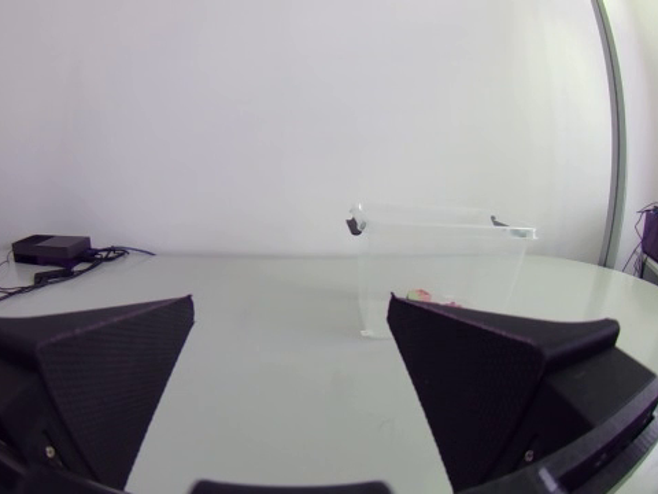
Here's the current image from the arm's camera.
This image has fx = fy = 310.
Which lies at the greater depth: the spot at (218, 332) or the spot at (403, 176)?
Farther: the spot at (403, 176)

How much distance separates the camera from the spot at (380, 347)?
It's 16.8 inches away.

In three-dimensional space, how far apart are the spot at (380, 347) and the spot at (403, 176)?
Roughly 20.7 inches.

